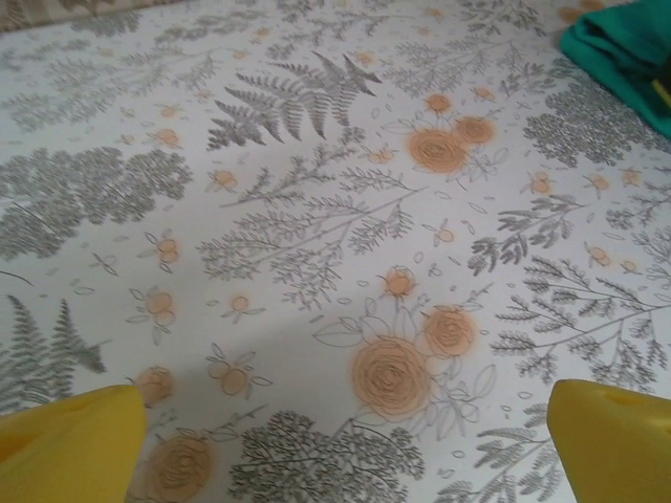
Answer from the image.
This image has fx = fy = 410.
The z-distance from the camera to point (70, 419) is 0.074 meters.
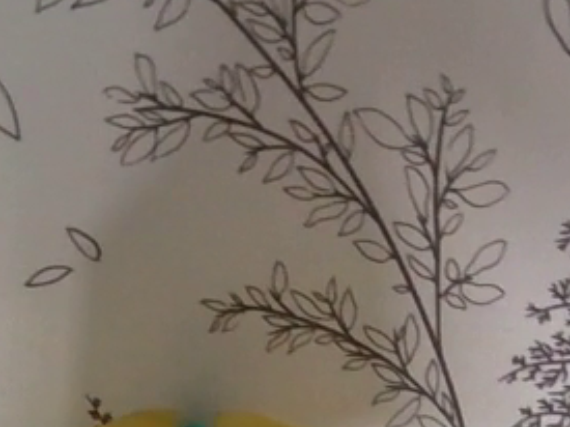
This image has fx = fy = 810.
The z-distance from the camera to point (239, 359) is 0.095 meters.
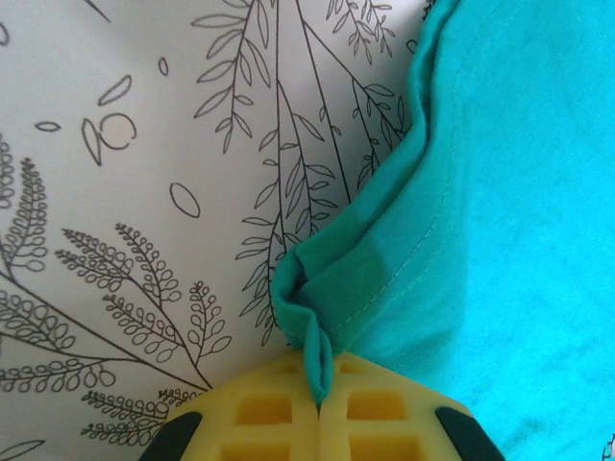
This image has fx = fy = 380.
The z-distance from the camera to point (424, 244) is 0.097 meters.
